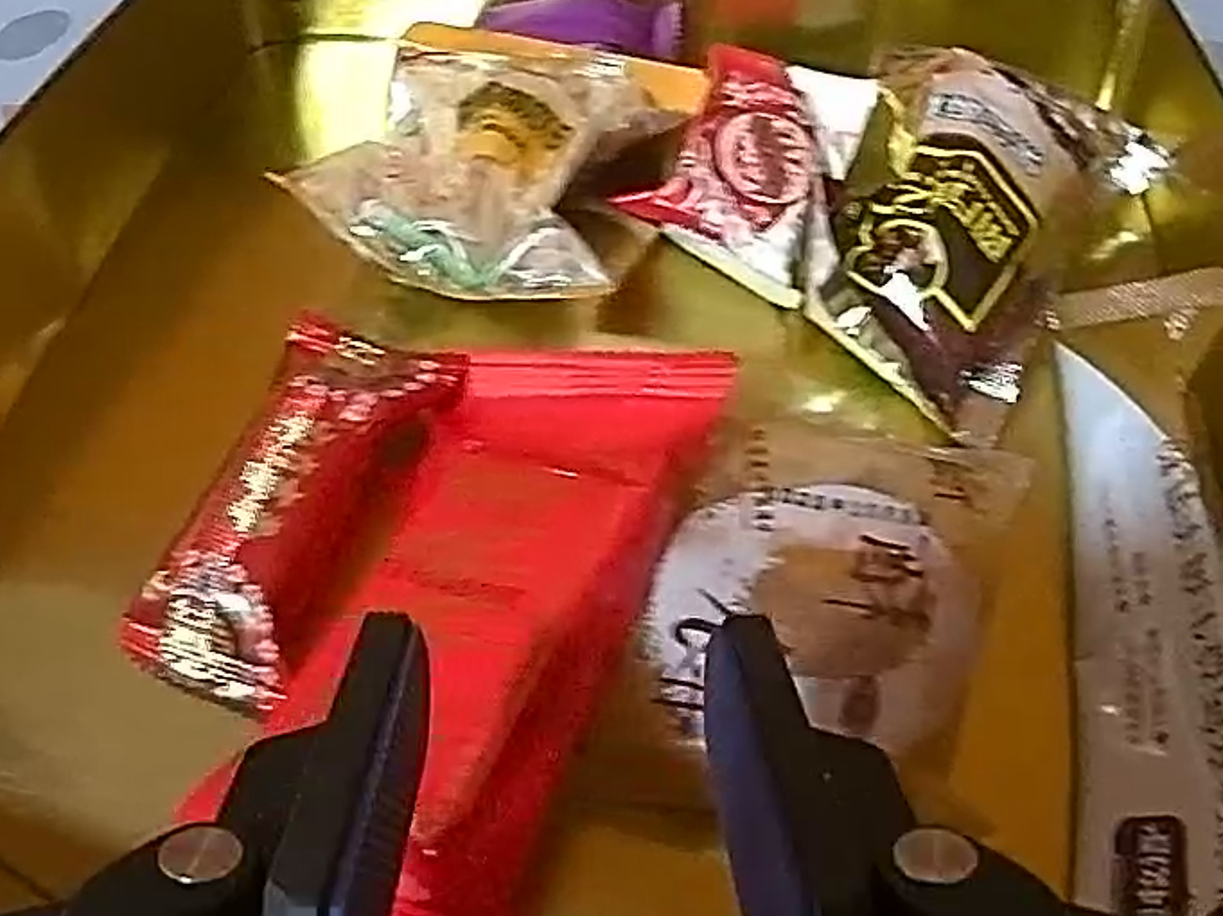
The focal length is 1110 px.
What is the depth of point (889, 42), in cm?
29.5
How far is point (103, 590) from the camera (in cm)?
19.8
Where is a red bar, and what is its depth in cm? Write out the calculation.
Position in the image: (286, 518)
Edge pixels: (224, 469), (357, 547)
Size in the image = √((357 − 224)² + (547 − 469)²) = 154 px
True size ≈ 2.8 cm
Depth = focal length × true size / size in the image = 1110 × 2.8 / 154 = 20.2 cm
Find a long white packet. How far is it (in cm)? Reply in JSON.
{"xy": [1184, 643], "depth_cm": 16.5}
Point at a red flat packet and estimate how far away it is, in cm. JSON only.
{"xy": [519, 590], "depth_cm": 16.9}
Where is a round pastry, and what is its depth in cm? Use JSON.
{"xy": [825, 607], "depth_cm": 17.0}
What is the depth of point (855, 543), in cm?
18.1
